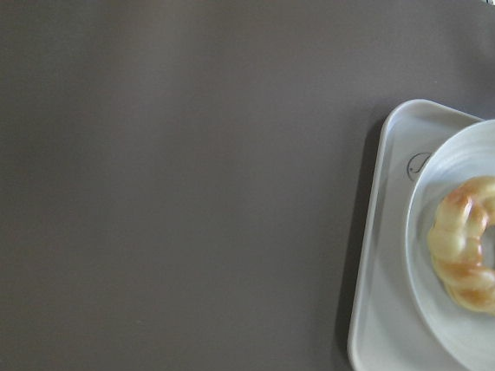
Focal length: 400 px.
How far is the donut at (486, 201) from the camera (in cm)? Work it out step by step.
Physical size ≈ 10.2 cm
Opposite edges: (491, 176), (491, 314)
Apparent size = 314 − 176 = 138 px
Distance from the camera = focal length × physical size / apparent size = 400 × 10.2 / 138 = 29.6 cm
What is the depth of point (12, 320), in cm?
22.0
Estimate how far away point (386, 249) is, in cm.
29.0
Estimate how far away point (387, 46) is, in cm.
31.9
